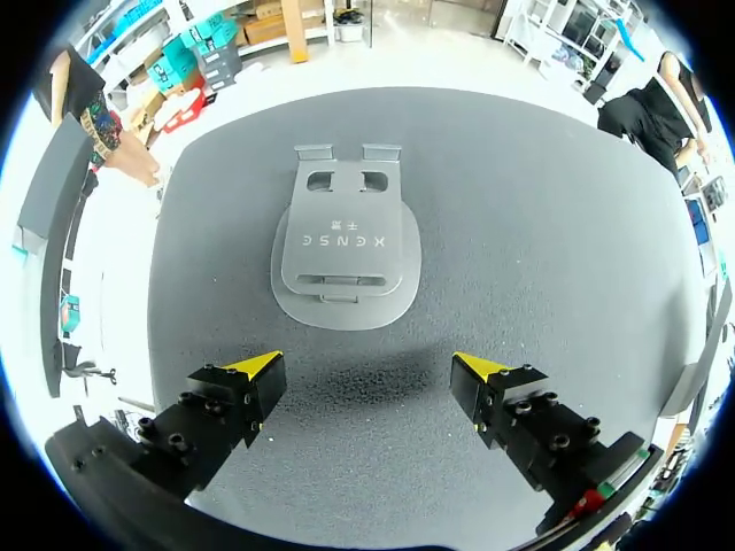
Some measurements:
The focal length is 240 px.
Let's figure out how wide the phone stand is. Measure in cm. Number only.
8.2

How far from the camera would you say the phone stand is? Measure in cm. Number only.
11.6

